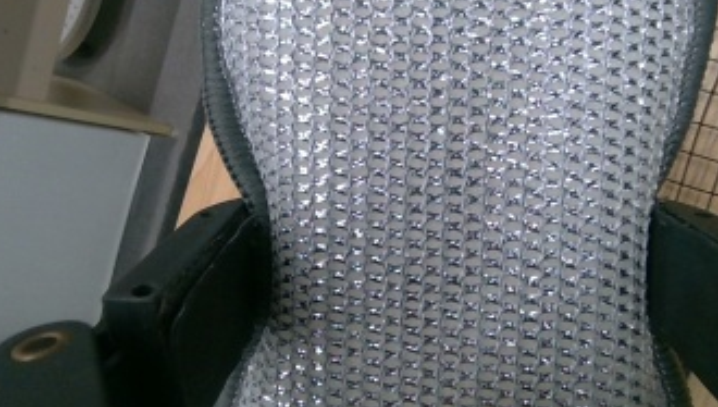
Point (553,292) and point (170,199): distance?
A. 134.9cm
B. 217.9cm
A
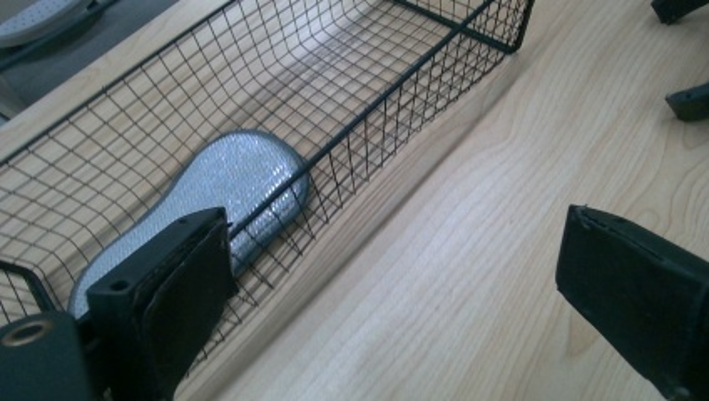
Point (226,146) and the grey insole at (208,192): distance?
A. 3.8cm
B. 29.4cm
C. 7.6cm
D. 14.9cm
A
